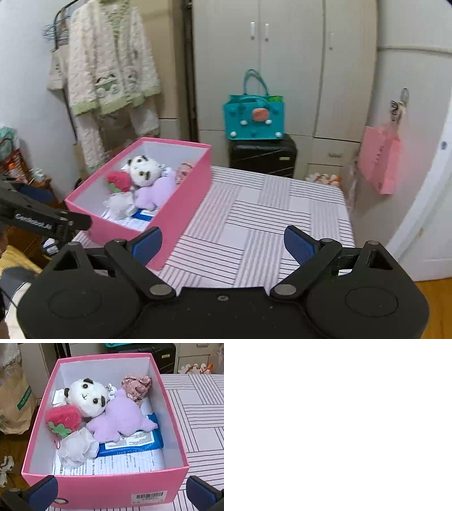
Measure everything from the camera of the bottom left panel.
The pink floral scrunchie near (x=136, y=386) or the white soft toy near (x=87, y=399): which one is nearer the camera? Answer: the white soft toy
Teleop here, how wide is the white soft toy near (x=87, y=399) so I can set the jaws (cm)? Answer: 7.4 cm
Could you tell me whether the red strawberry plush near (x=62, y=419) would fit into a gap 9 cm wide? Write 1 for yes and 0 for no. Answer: 1
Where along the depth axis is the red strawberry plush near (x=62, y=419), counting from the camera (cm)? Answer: 32.7 cm
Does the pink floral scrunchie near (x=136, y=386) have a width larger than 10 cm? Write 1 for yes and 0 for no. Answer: 0
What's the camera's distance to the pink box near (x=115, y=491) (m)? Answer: 0.254 m
